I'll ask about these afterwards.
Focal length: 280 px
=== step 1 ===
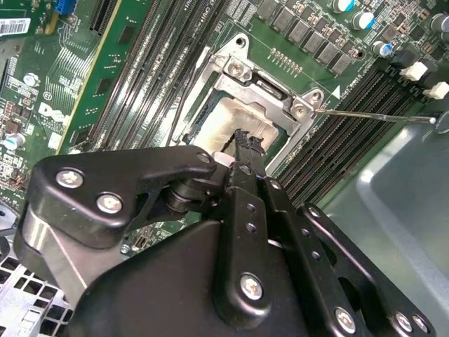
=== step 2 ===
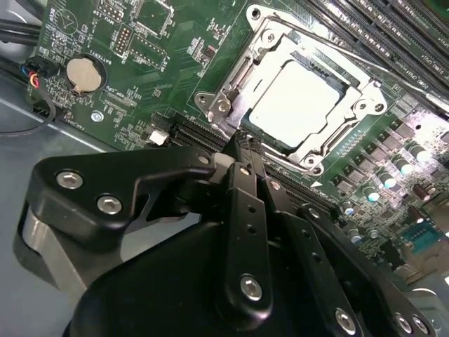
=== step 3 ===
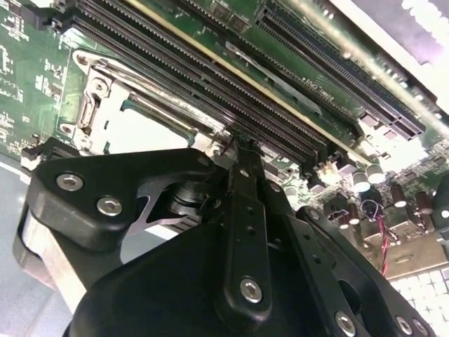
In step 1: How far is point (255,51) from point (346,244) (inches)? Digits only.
4.4
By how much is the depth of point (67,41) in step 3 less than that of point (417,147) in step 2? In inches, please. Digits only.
2.0
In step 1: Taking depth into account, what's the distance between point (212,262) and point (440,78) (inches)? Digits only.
6.4
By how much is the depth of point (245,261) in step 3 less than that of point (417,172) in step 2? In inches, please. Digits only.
4.9
